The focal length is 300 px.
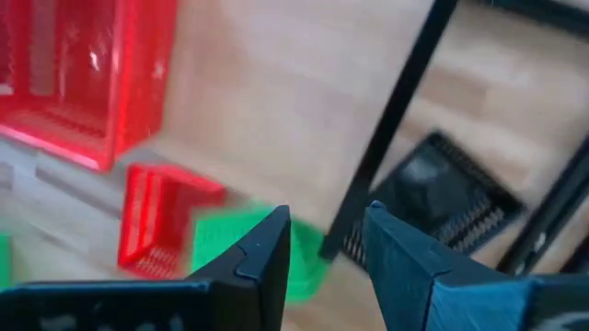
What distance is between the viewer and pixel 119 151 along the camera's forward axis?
6.92 inches

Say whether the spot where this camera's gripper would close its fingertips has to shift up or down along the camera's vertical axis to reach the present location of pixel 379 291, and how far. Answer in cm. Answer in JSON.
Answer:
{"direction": "down", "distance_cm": 1.8}

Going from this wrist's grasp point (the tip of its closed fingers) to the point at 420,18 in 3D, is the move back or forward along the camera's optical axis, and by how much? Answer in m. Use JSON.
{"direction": "forward", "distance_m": 0.050}

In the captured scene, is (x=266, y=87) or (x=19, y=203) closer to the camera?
(x=266, y=87)

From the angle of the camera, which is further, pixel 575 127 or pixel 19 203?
pixel 19 203

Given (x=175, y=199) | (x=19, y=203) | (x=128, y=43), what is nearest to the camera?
(x=128, y=43)

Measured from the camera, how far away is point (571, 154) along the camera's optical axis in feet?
0.972

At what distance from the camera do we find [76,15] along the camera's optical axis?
0.210 metres

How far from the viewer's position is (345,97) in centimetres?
18.4

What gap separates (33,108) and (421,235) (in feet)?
0.843

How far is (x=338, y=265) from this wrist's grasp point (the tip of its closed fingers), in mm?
291

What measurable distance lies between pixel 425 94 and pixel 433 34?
0.183 meters

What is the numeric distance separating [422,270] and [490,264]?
34.8 centimetres

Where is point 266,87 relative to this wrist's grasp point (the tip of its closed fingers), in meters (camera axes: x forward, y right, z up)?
(0.087, -0.033, 0.070)

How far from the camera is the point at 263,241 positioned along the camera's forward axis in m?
0.075

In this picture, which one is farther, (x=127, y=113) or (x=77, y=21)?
(x=77, y=21)

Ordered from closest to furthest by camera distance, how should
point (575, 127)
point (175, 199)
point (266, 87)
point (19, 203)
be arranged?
point (266, 87) → point (575, 127) → point (175, 199) → point (19, 203)

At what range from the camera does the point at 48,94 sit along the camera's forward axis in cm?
21.9

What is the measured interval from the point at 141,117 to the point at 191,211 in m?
0.239

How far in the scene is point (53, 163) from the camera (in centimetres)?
44.3

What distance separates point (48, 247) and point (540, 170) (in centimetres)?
70.0

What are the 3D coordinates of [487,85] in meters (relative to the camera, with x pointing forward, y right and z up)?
(0.300, 0.190, 0.083)

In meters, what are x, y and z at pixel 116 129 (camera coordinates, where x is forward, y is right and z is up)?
(0.169, -0.105, 0.021)

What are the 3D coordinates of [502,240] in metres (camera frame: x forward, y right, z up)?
(0.331, 0.226, -0.083)

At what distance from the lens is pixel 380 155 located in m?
0.163

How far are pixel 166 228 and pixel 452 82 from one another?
0.404 metres

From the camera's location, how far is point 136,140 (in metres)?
0.190
